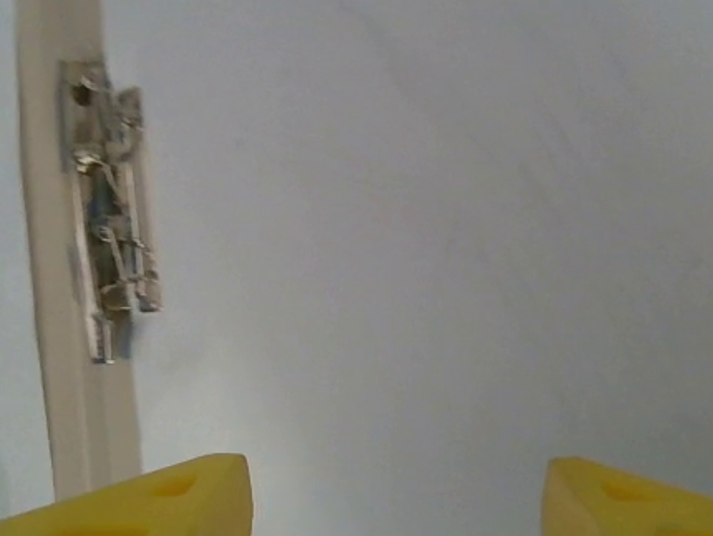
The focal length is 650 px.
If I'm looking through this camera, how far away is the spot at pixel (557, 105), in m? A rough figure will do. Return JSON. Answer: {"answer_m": 0.14}
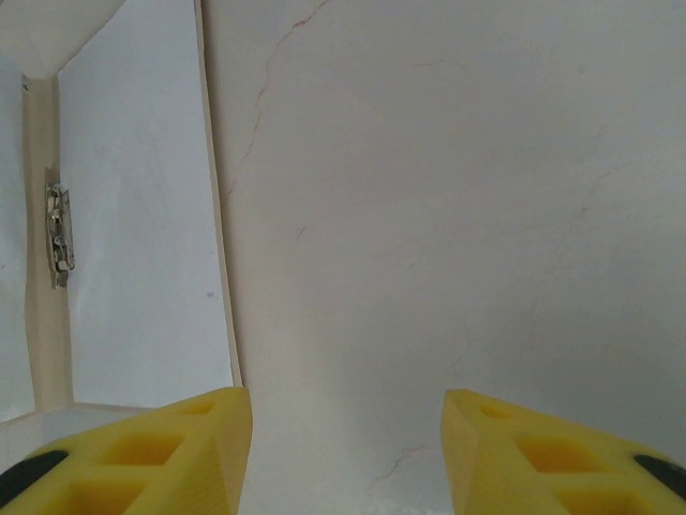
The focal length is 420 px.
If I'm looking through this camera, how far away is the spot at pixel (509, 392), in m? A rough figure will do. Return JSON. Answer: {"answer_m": 0.15}
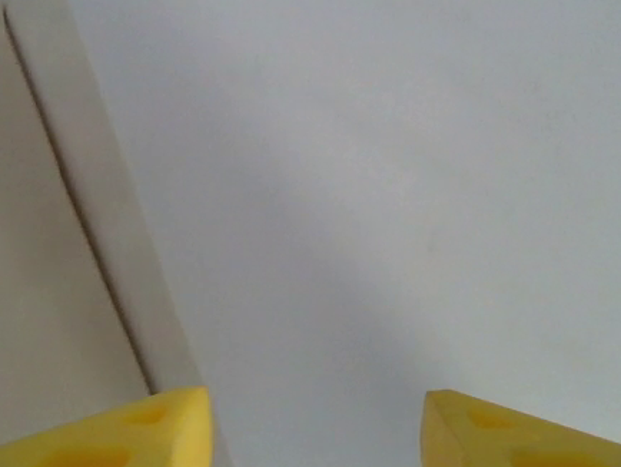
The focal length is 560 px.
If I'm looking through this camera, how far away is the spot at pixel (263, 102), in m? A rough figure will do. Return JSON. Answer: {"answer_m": 0.19}
